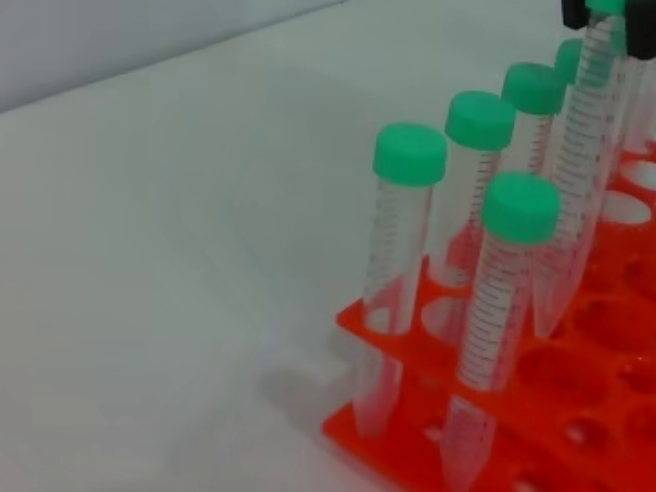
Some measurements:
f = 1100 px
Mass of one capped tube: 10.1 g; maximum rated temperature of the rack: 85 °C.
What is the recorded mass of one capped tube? 10.1 g
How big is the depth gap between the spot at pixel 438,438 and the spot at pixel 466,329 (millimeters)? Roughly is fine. 50 mm
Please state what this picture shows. The picture shows clear, graduated tubes with green caps in and above a red rack on a pale surface.
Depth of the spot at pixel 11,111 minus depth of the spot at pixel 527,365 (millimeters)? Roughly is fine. 196 mm
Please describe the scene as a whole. A red rack with round holes stands on a plain, pale surface and holds several transparent tubes with green caps. At the upper right, dark gripper tips are at the cap of another tube, whose pointed lower end is visible above the rack. The left side of the scene is largely empty.
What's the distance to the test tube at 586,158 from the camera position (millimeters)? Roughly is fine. 360 mm
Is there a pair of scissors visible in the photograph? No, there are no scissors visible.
